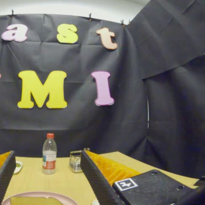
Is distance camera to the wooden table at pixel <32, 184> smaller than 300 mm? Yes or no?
No.

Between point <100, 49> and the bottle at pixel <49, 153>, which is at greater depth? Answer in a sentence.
Measured from the camera, the farther of point <100, 49> and the bottle at pixel <49, 153> is point <100, 49>.

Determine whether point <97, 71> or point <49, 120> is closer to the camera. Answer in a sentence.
Between point <49, 120> and point <97, 71>, the nearer to the camera turns out to be point <49, 120>.

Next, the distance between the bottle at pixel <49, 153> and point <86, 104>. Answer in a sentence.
As the crow flies, the bottle at pixel <49, 153> to point <86, 104> is 574 mm.

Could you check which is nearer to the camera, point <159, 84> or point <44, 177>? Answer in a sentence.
The nearer to the camera, of point <159, 84> and point <44, 177>, is point <44, 177>.

